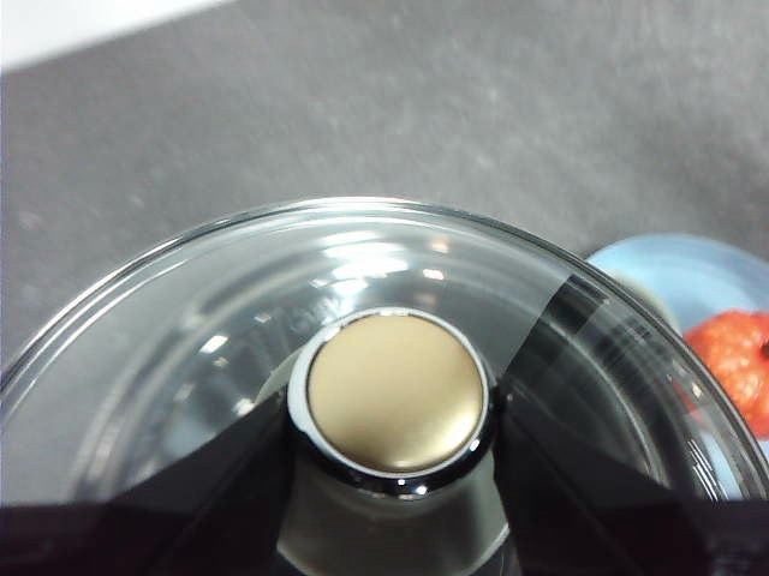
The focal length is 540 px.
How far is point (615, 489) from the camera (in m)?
0.082
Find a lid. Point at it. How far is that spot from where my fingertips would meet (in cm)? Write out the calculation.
Where the fingertips would meet: at (393, 398), depth ≈ 13.3 cm
Lid: at (190, 339), depth ≈ 18.8 cm
Forward = object depth − fingertip depth = 18.8 − 13.3 = 5.5 cm
Right of the fingertips ≈ -7.0 cm
Down from the fingertips ≈ -1.0 cm
Total distance = √(forward² + right² + down²) = √(5.5² + (-7.0)² + (-1.0)²) = 9.0 cm
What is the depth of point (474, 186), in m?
0.455
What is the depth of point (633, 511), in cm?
6.7
